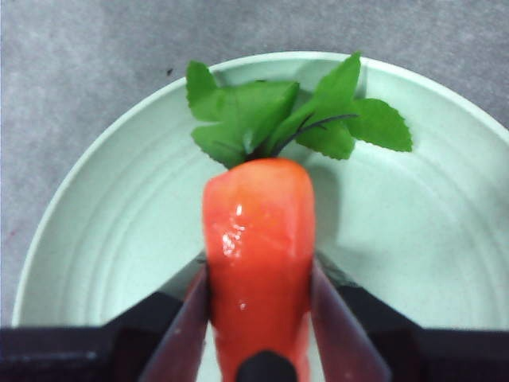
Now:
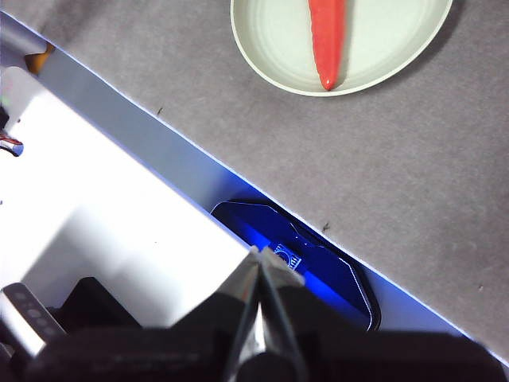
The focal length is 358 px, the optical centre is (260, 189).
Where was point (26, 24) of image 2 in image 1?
out of view
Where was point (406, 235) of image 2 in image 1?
out of view
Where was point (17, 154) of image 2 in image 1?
out of view
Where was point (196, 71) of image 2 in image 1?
out of view
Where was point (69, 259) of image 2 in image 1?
out of view
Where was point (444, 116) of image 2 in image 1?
out of view
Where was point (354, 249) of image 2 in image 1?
out of view
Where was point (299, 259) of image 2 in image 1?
out of view
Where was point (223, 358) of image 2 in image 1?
on the gripper
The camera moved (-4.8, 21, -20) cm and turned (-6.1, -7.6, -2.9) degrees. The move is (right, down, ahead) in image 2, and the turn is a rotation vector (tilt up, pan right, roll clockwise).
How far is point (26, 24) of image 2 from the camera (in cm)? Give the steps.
Same point in image 1: out of view, so can't triangulate
Estimated depth ≈ 47.4 cm
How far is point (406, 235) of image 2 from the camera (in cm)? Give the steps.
Same point in image 1: out of view, so can't triangulate
Estimated depth ≈ 29.9 cm
